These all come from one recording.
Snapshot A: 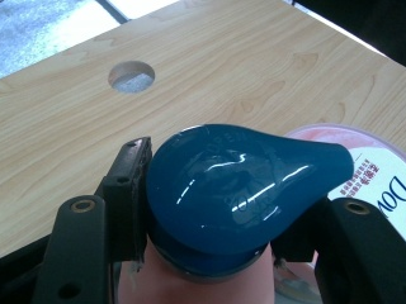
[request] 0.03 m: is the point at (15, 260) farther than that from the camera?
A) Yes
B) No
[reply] A) Yes
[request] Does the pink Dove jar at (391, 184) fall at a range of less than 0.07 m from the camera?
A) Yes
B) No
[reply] B) No
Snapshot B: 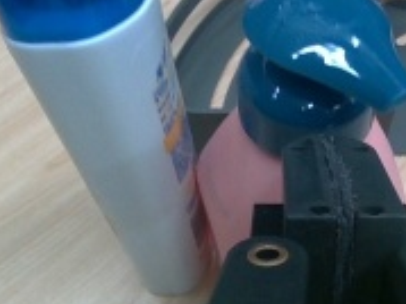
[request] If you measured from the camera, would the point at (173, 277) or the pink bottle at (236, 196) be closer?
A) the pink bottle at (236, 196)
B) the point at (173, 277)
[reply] A) the pink bottle at (236, 196)
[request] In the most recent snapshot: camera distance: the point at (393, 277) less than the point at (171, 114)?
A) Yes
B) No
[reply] A) Yes
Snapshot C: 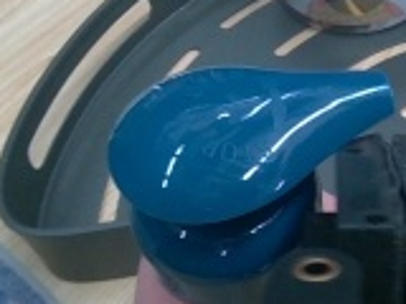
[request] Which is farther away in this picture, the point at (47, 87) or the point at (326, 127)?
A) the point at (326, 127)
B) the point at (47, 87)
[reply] B) the point at (47, 87)
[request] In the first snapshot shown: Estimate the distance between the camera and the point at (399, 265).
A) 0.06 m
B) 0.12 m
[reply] A) 0.06 m
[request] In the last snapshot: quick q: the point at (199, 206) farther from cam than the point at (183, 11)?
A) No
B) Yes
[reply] A) No
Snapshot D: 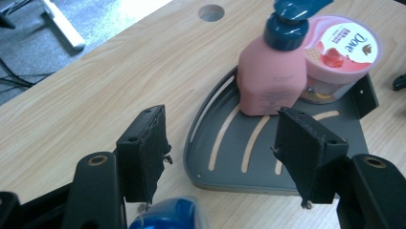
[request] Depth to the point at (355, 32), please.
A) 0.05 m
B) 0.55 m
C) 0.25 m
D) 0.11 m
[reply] C) 0.25 m
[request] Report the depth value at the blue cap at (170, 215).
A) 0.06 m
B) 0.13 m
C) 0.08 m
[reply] C) 0.08 m
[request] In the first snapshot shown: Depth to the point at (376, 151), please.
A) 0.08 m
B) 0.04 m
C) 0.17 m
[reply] C) 0.17 m
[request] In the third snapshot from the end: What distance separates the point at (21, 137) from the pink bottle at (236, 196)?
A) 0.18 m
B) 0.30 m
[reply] A) 0.18 m
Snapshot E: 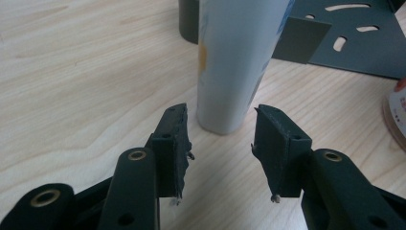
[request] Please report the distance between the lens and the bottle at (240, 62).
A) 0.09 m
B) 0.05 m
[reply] A) 0.09 m
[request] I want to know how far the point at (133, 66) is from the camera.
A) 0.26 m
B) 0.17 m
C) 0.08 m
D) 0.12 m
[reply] B) 0.17 m
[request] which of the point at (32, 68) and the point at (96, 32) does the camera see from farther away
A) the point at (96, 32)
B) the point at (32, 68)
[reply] A) the point at (96, 32)
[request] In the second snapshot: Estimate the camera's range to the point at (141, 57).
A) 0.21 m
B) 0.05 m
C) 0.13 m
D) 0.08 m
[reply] C) 0.13 m
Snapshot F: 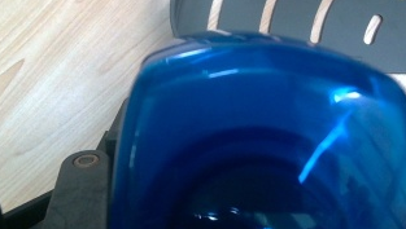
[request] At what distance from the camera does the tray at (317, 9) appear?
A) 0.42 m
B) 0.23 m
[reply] B) 0.23 m
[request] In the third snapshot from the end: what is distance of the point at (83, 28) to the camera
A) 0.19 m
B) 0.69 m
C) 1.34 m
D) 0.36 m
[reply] C) 1.34 m
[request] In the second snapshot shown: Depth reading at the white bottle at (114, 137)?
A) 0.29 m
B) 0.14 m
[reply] B) 0.14 m
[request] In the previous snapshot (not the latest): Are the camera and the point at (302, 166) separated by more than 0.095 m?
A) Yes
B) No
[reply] B) No
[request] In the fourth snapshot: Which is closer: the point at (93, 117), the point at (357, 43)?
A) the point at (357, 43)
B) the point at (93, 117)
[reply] A) the point at (357, 43)
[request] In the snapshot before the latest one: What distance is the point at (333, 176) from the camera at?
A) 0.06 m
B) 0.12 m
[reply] A) 0.06 m
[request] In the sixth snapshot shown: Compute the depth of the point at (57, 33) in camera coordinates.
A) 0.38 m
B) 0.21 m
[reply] B) 0.21 m
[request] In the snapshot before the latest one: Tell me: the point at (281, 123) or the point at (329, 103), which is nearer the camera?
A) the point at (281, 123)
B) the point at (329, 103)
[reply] A) the point at (281, 123)
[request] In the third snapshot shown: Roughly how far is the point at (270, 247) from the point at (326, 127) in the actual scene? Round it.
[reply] 0.02 m
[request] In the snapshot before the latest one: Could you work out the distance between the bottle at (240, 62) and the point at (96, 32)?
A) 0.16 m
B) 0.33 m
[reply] A) 0.16 m
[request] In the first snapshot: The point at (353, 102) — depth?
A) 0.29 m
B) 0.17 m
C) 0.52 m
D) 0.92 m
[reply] A) 0.29 m
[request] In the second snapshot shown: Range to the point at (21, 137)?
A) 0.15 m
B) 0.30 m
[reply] B) 0.30 m
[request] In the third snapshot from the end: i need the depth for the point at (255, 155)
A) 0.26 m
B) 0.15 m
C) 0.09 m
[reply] A) 0.26 m
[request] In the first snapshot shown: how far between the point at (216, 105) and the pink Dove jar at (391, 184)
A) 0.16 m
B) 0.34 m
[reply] A) 0.16 m
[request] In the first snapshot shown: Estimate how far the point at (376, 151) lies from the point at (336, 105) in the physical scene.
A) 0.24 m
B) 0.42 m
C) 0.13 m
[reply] C) 0.13 m
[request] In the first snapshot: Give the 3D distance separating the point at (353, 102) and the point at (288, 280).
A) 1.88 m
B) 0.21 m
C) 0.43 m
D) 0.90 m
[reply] B) 0.21 m
